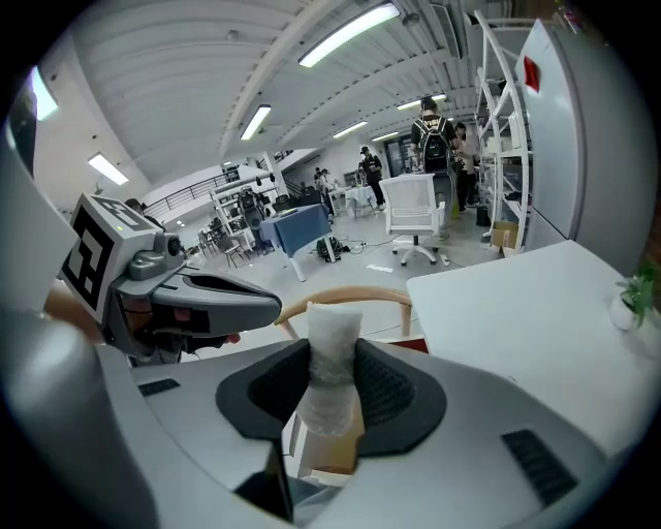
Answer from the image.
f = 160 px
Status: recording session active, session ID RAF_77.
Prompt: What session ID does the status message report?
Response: The reported session ID is RAF_77.

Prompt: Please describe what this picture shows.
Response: A gripper holds a whitish, translucent wrapped object in a large, bright indoor workspace with tables, chairs and several people in the background.

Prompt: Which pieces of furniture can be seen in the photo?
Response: Tables, chairs and shelving.

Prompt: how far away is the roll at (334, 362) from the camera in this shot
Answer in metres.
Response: 0.09

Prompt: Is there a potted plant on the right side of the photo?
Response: Yes, there is a small potted plant on the right.

